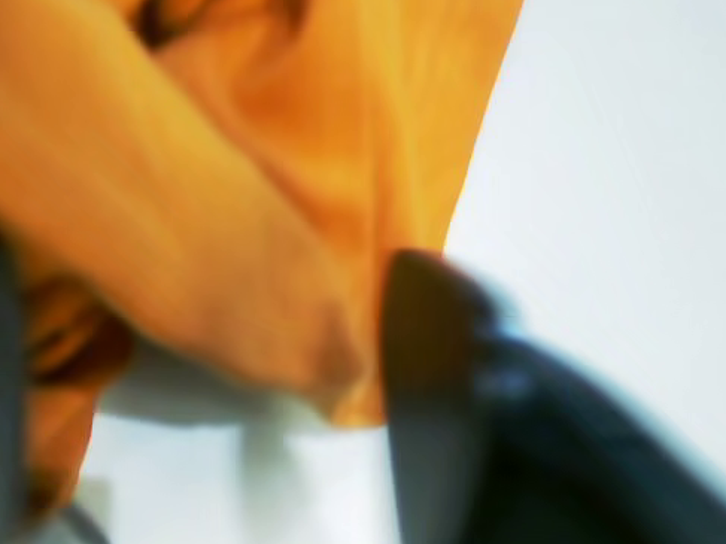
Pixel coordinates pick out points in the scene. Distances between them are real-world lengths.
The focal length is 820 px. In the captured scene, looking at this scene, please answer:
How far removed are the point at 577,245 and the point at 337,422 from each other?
0.066m

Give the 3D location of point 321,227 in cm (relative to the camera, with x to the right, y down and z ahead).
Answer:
(-0.8, -0.8, 14.8)

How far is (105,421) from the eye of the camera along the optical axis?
16.2 centimetres

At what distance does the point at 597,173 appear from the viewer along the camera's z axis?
0.646 ft

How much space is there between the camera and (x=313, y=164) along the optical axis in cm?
15.0

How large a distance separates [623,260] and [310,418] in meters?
0.077

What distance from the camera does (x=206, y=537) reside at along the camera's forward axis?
16.4 centimetres

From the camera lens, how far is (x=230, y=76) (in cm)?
14.7

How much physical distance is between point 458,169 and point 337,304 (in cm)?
5.5

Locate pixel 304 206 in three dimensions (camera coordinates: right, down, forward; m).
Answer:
(-0.011, -0.011, 0.148)

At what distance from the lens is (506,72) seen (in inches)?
7.70

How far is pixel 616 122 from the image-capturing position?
0.655 feet

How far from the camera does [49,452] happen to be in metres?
0.149

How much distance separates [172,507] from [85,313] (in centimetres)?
4.5

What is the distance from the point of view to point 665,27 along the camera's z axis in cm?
20.6

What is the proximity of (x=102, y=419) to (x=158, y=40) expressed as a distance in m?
0.075

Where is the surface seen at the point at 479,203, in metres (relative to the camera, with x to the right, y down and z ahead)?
(0.024, -0.014, 0.190)
